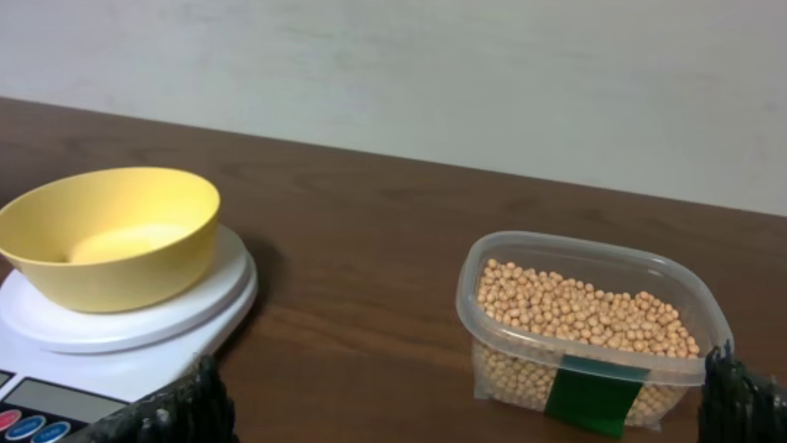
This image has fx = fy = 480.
Which way is the green label near 593,396 from the fingertips, left or right, and how far? Report lengths in inches. Digits only. Positive means right.
=> 3
Determine the axial distance between the fingertips and the pale yellow bowl near 104,234. Report lengths in inches. Digits only.
=> 8
How far must the fingertips go to be at the white scale near 82,363? Report lengths in inches. Digits only.
=> 10
If the hand keeps moving straight where it points, how far until the fingertips are level with the green label near 593,396? Report lengths in inches. Digits only.
=> 5
